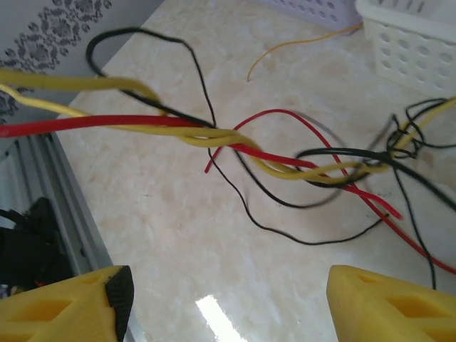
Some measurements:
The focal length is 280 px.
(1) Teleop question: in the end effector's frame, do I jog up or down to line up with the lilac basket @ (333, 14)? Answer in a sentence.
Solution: To aim directly at the lilac basket @ (333, 14), the end effector must shift, in its own frame, up.
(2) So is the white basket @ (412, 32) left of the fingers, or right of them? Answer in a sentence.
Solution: To line up with the white basket @ (412, 32), the gripper must shift right.
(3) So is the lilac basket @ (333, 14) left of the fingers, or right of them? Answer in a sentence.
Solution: To line up with the lilac basket @ (333, 14), the gripper must shift right.
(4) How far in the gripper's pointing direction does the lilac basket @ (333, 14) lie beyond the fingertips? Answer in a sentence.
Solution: Along the gripper's pointing direction, the lilac basket @ (333, 14) lies ahead of the fingertips by 243 millimetres.
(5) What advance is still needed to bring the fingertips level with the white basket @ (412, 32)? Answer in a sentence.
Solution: Only counting the approach direction, the white basket @ (412, 32) is forward of the fingertip plane by 125 millimetres.
